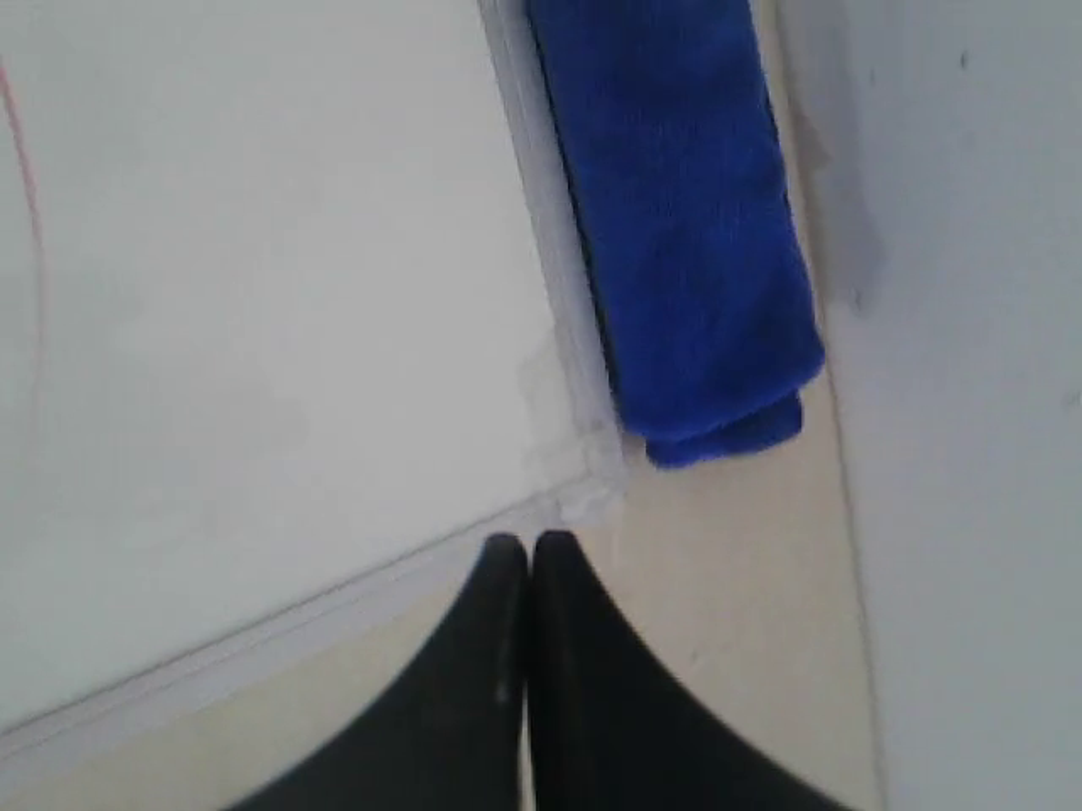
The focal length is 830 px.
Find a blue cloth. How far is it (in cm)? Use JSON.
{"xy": [655, 80], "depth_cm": 23.5}
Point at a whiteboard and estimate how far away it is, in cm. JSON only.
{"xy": [288, 345], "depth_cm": 22.2}
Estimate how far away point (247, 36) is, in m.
0.212
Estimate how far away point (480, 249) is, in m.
0.246
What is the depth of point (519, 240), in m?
0.252
